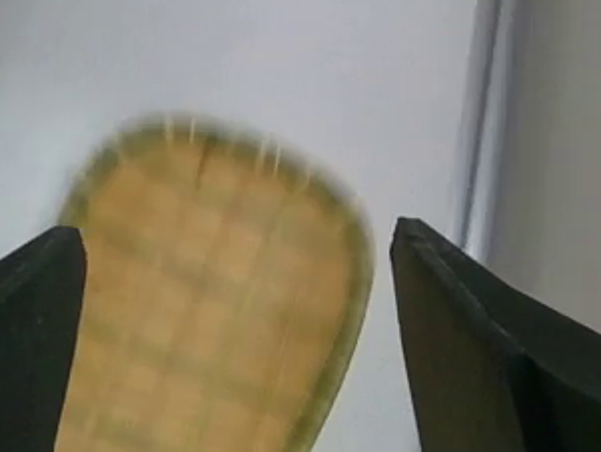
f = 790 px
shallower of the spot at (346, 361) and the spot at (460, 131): spot at (346, 361)
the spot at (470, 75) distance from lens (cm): 49.3
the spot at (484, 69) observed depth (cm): 50.2
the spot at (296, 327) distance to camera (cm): 42.1
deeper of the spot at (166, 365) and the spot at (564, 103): spot at (564, 103)
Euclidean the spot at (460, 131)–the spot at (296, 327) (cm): 16.2
